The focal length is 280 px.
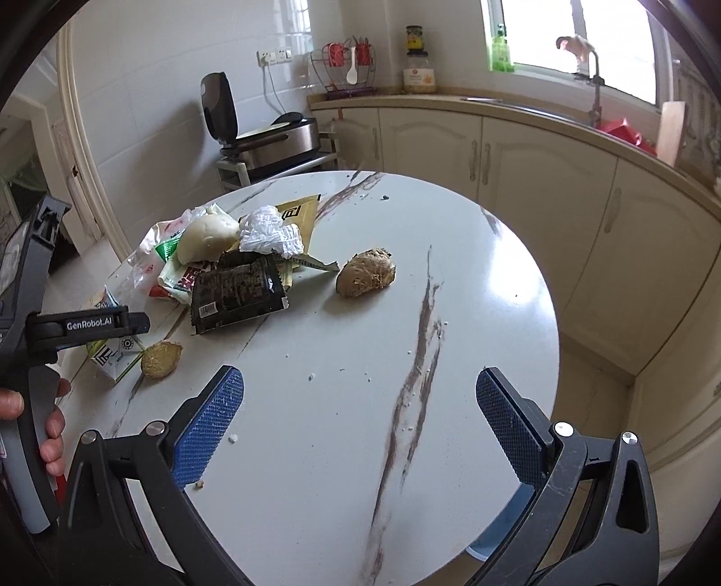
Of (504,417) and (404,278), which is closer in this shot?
(504,417)

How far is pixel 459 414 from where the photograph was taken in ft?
0.419

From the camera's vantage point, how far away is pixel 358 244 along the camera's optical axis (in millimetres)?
255

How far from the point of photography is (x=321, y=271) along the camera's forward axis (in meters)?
0.231

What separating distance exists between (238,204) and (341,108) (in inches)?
33.43

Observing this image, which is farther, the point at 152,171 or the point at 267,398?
the point at 152,171

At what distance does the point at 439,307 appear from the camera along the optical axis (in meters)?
0.185

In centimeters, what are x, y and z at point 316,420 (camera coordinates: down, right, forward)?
(7.0, -2.2, 13.6)

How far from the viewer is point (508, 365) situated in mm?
143

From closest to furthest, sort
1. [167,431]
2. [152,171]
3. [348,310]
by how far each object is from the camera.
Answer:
1. [167,431]
2. [348,310]
3. [152,171]

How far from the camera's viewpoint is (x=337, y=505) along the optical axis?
0.100 meters

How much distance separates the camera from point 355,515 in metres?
0.096

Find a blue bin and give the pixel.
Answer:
(495, 536)

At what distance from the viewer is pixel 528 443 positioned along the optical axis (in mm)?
63

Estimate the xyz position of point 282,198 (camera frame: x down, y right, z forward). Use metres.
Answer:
(-0.134, -0.107, 0.375)

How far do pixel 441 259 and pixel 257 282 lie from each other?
0.148m

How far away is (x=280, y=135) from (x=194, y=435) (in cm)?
93.5

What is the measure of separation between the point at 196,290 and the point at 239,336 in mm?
57
